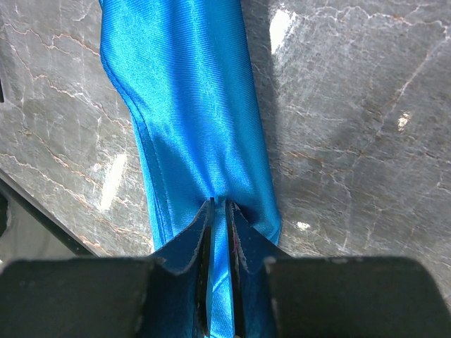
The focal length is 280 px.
Is the gripper more to the left than the cloth seen at (174,55) is? Write 1 for yes and 0 for no.
0
How far does the hand need to go straight ahead to be even with the cloth seen at (174,55) (mm)?
43 mm.
